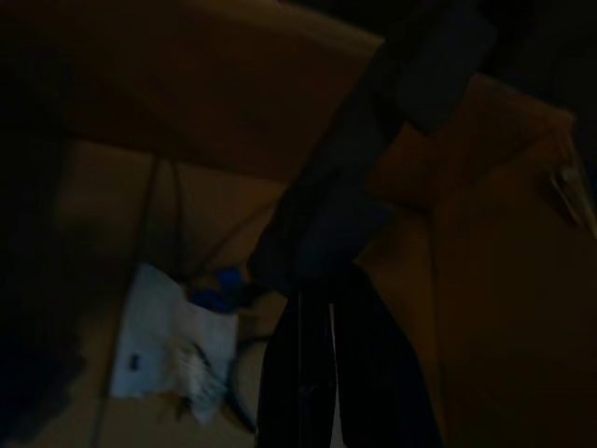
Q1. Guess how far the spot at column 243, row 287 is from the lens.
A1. The distance from the camera to the spot at column 243, row 287 is 30.8cm.

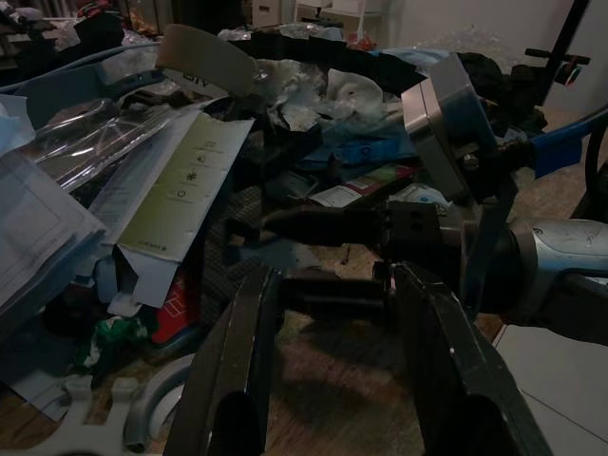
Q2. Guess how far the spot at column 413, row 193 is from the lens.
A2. The distance from the camera to the spot at column 413, row 193 is 34.4cm.

